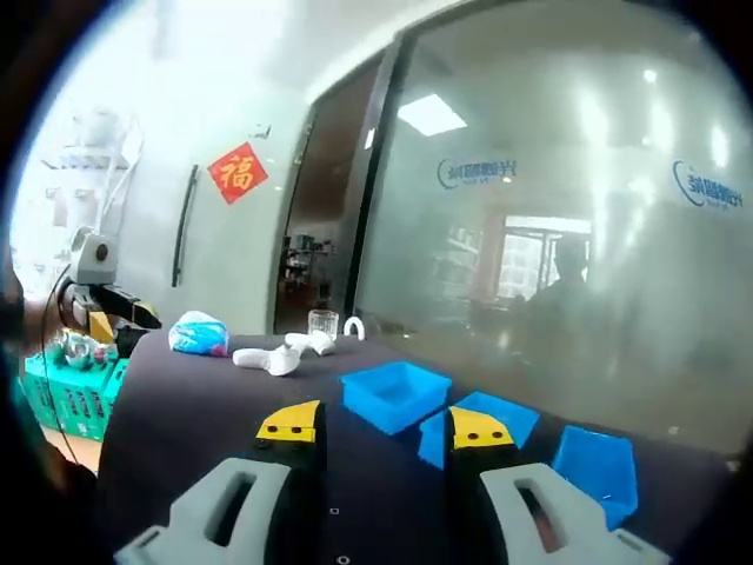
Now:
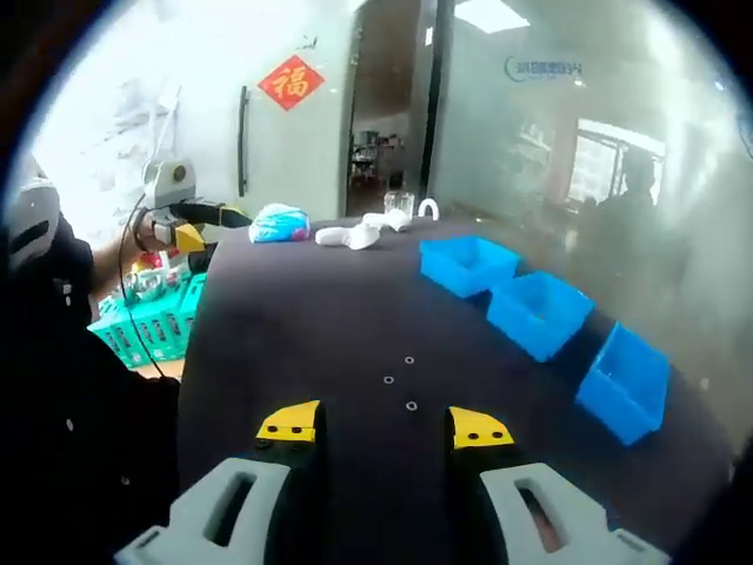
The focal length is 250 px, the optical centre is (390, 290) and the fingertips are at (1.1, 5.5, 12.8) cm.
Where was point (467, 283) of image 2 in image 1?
[395, 416]
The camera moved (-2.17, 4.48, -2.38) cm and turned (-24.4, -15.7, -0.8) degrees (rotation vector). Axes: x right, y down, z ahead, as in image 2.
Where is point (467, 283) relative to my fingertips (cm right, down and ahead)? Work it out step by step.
Same point in image 1: (395, 416)
Lens distortion: too large to triangulate
Estimated depth ≈ 36.6 cm
Right of the camera ≈ 11.8 cm
Down from the camera ≈ -1.1 cm
From the fingertips = (right, down, depth) − fingertips = (11.8, -1.1, 36.6) − (1.1, 5.5, 12.8) = (10.7, -6.6, 23.8) cm
Would closing now pinch that exact spot? no
